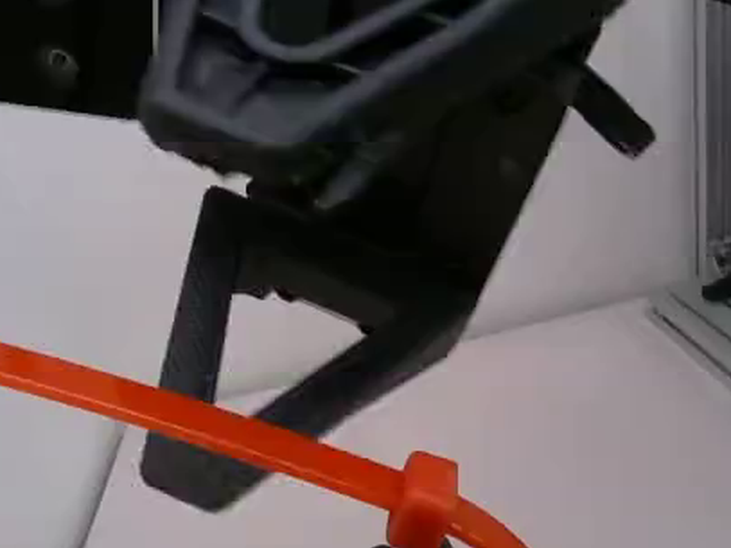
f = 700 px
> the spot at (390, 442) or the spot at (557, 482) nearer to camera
the spot at (557, 482)
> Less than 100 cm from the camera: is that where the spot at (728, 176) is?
yes
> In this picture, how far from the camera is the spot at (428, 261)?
16.1 cm
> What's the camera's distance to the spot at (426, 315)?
15.0 cm
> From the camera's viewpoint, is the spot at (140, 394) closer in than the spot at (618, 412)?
yes
